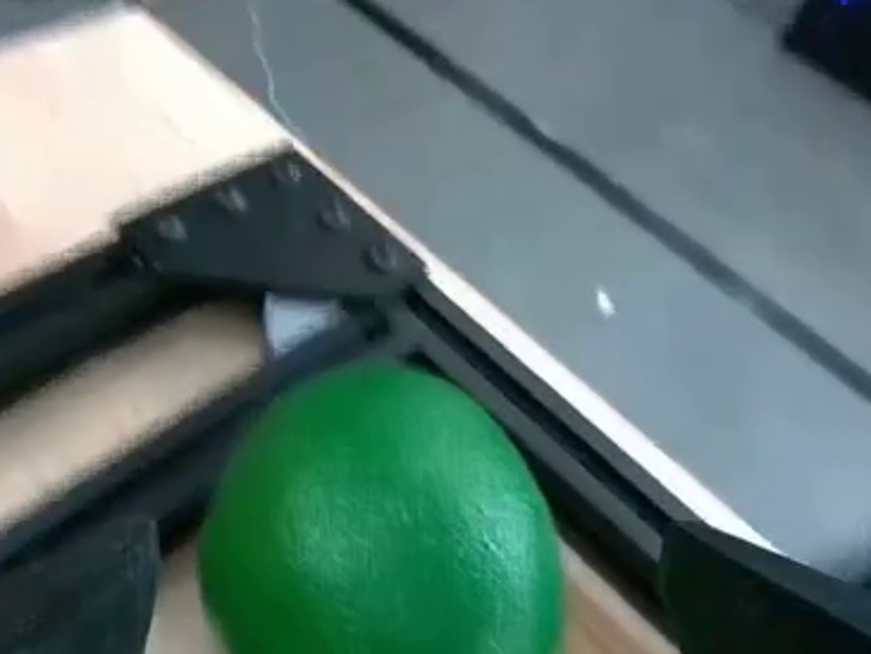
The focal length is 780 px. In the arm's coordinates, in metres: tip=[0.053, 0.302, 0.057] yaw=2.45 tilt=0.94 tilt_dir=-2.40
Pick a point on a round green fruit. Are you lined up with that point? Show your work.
Round green fruit: pixel (387, 593)
Spot straight below the gripper: (401, 595)
Gap right in the picture ~ -0.003 m
Gap up in the picture ~ 0.000 m
Picture right, in the arm's axes = (cos(yaw), sin(yaw)) = (cos(2.45), sin(2.45)) = (-0.770, 0.638)
Picture up, in the arm's axes = (-sin(yaw), cos(yaw)) = (-0.638, -0.770)
Move = gap right * picture right + gap up * picture up = -0.003 * (-0.770, 0.638) + 0.000 * (-0.638, -0.770) = (0.002, -0.002) m
Target = tip + move = (0.053, 0.302) + (0.002, -0.002) = (0.055, 0.300) m
Distance to move = sqrt(0.002**2 + (-0.002)**2) = 0.003 m
Lined up (within 0.02 m)? 0.003 < 0.02, so yes
